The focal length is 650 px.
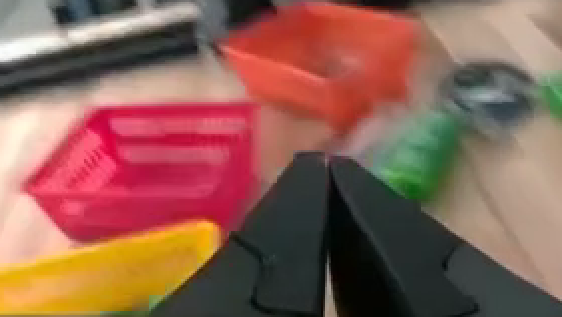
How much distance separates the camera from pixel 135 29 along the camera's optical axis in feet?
2.63

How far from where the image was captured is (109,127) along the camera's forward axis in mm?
542

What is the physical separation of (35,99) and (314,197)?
69.9 cm

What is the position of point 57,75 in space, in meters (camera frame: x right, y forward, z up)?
(-0.258, 0.736, 0.096)

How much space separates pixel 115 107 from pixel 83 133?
33 mm

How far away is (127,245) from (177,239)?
1.16 inches

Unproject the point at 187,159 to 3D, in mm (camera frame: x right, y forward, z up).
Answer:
(-76, 530, 0)

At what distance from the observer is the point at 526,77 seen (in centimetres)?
53.3

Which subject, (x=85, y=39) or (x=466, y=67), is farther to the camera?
(x=85, y=39)

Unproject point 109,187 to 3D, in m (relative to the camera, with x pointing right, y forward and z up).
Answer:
(-0.141, 0.536, -0.023)

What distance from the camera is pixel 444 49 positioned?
2.024 ft

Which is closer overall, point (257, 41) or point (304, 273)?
point (304, 273)

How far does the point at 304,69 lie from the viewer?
640mm

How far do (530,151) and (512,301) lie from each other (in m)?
0.43

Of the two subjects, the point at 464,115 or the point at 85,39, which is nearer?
the point at 464,115

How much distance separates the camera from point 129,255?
15.14 inches

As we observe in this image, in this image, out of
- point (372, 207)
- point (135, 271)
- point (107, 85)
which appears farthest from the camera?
point (107, 85)

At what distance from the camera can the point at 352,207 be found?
0.278 ft

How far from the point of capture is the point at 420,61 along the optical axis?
0.61 meters

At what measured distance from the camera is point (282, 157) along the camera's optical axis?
1.724 feet

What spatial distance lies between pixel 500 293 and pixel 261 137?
492 millimetres

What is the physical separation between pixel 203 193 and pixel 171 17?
18.07 inches

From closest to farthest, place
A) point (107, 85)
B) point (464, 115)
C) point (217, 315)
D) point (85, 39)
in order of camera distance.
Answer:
point (217, 315), point (464, 115), point (107, 85), point (85, 39)
